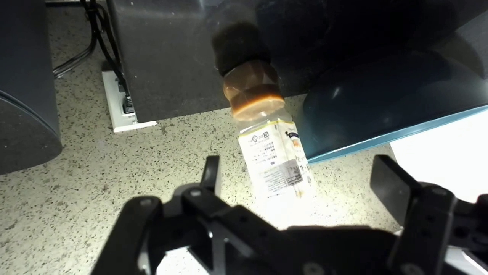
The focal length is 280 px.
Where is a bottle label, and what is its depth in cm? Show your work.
Pixel: (278, 168)
Endpoints: (264, 125), (287, 195)
Apparent size = √((287 − 264)² + (195 − 125)²) = 74 px
True size ≈ 7.8 cm
Distance from the camera = focal length × true size ÷ apparent size = 280 × 7.8 ÷ 74 = 29.5 cm
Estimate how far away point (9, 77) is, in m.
0.27
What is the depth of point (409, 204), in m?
0.12
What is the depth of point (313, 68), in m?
0.41
